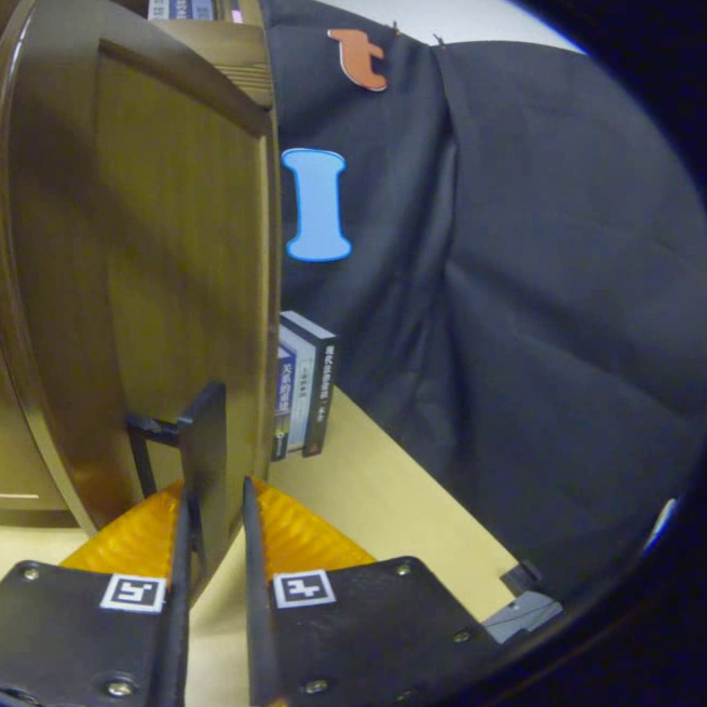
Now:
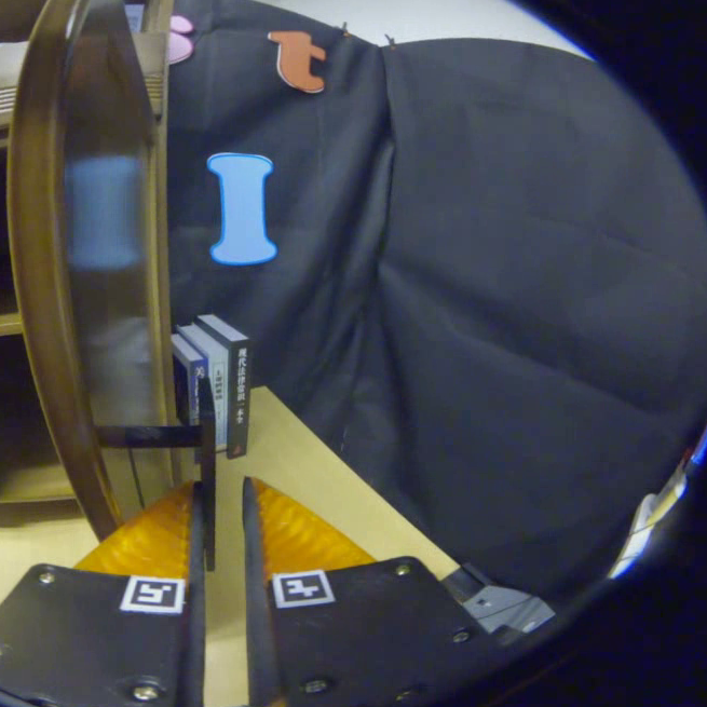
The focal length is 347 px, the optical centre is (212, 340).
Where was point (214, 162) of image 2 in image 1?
[288, 157]
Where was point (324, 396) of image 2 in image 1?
[388, 395]
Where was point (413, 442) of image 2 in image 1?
[473, 444]
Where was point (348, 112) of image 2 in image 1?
[411, 111]
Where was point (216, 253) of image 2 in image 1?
[292, 249]
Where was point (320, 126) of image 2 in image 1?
[387, 124]
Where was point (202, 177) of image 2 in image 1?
[280, 172]
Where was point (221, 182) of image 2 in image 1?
[296, 178]
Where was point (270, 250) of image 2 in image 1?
[344, 247]
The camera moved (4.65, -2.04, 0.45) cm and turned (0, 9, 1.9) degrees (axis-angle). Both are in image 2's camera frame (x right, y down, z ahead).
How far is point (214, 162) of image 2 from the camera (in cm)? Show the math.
Match in image 1: (288, 157)
Lens distortion: too large to triangulate
Estimated depth ≈ 72.7 cm
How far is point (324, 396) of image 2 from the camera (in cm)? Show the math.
Match in image 1: (388, 395)
Lens distortion: too large to triangulate
Estimated depth ≈ 108.4 cm
